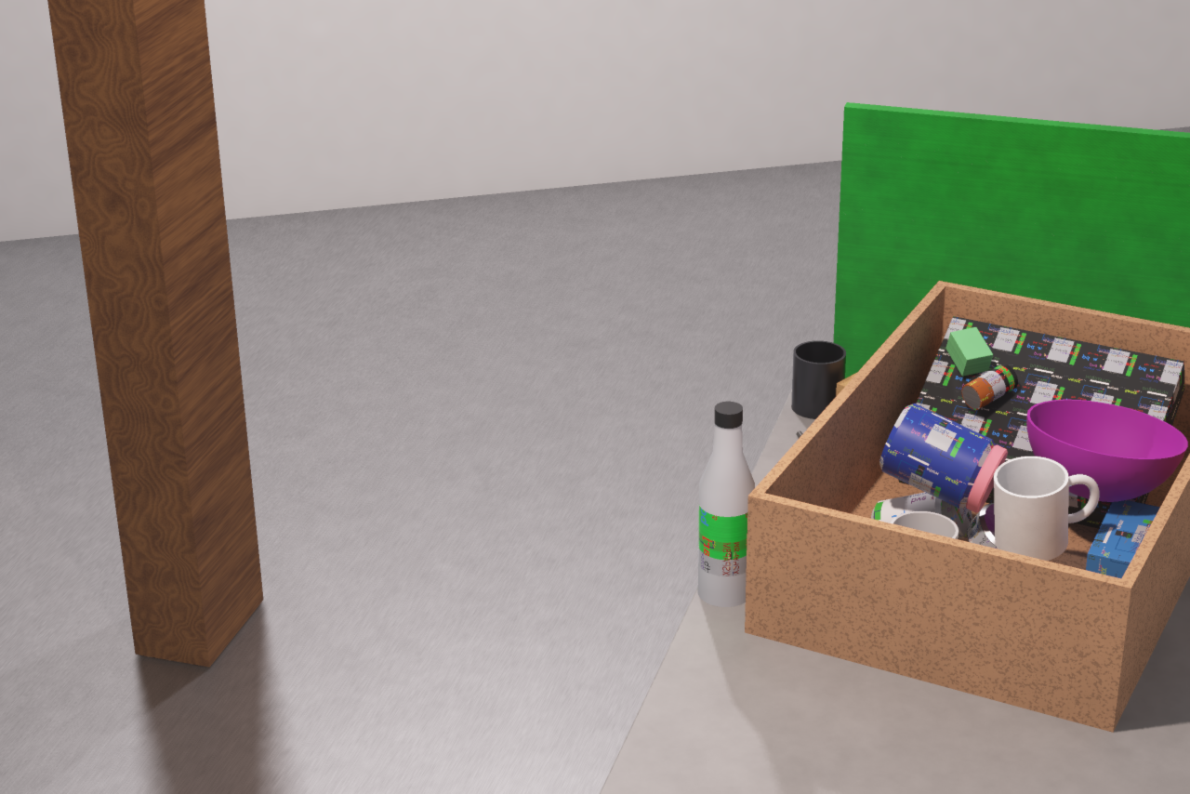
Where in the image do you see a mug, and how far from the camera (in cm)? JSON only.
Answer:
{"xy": [816, 377], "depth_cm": 267.1}

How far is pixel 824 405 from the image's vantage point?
8.824ft

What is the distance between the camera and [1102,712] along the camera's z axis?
82.75 inches

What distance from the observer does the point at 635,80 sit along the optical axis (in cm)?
554.3

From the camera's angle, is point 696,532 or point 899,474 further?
point 696,532

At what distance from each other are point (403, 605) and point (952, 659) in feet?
5.99

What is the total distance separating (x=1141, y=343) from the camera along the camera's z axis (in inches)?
100.70

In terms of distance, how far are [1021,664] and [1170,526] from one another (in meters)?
0.21

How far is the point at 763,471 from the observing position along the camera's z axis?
2580 millimetres

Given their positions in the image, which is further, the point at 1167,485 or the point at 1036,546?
the point at 1167,485

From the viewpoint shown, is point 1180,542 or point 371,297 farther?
point 371,297

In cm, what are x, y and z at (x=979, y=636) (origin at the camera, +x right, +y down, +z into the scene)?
(38.8, 24.2, 213.2)

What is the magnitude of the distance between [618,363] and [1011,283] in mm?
1783

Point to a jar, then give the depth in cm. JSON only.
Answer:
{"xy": [942, 457], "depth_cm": 227.8}

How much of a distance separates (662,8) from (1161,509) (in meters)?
3.52

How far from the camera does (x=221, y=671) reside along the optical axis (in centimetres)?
365.8

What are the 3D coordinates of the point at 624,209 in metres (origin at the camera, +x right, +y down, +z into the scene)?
(0.076, -0.487, 5.490)

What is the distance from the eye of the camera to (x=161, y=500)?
3.53 meters

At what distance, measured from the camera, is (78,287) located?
5092 mm
